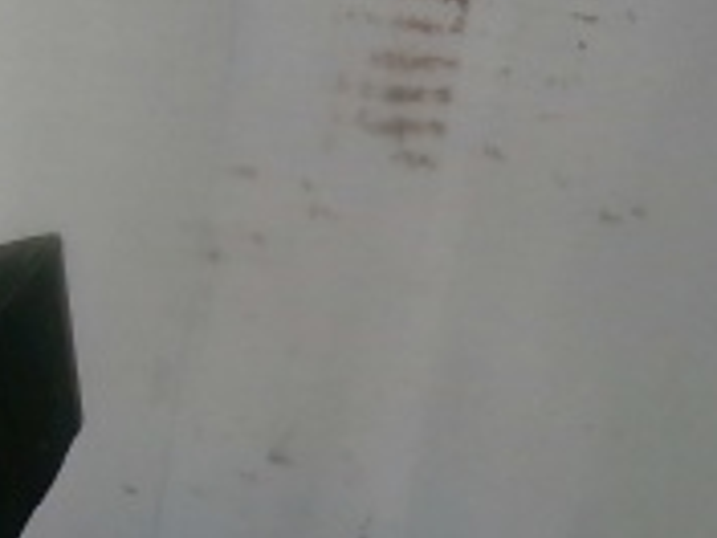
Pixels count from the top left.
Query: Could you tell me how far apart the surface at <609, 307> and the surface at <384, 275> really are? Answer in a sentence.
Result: From the surface at <609, 307> to the surface at <384, 275> it is 3.0 inches.
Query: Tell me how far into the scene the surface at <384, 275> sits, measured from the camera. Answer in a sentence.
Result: Relative to the camera, the surface at <384, 275> sits at a depth of 12.1 inches.
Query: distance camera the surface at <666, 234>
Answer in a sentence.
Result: Measured from the camera, the surface at <666, 234> is 11.6 inches away.
